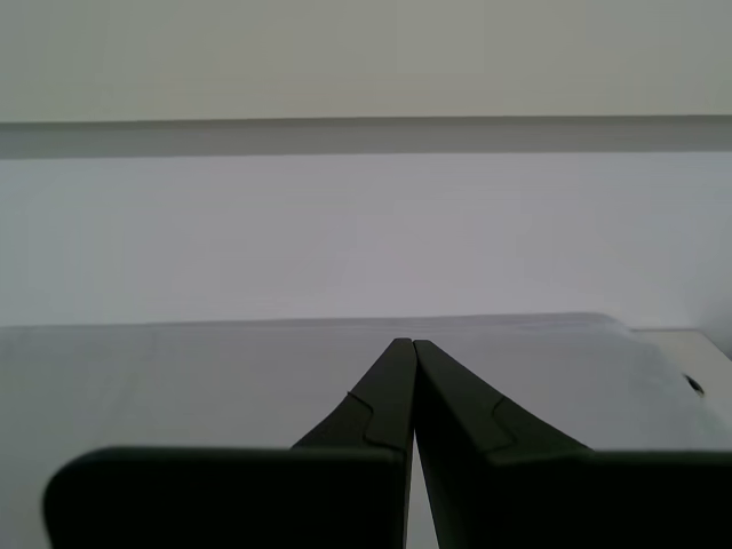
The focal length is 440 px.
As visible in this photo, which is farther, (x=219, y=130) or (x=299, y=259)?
(x=299, y=259)

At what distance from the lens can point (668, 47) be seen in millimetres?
386

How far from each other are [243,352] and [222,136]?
0.850 ft

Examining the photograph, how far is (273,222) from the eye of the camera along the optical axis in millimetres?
518

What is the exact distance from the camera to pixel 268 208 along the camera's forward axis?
50.9cm

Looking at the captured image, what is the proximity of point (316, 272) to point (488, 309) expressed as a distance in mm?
228

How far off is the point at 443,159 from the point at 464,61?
11.0cm

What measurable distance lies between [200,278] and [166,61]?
0.258m

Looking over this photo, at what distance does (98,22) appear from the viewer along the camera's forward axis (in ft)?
1.225

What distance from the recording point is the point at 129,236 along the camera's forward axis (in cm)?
52.8

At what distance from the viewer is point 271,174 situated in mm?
488

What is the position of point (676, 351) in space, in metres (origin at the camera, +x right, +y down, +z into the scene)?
(0.389, 0.095, 0.562)

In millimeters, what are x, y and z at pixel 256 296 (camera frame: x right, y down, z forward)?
(-150, 25, 568)

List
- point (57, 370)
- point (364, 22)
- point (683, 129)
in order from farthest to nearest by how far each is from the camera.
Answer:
point (57, 370), point (683, 129), point (364, 22)

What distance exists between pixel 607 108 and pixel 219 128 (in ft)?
1.269

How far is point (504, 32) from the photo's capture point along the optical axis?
0.379 meters

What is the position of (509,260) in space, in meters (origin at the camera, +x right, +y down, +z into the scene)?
(0.168, -0.021, 0.547)

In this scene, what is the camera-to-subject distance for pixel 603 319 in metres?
0.587

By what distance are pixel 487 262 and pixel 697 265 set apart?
266 mm

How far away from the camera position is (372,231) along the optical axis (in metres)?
0.523

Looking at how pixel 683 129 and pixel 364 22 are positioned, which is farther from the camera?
pixel 683 129

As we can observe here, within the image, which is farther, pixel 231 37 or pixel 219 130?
pixel 219 130

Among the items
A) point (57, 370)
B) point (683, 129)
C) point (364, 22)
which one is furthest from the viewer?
point (57, 370)
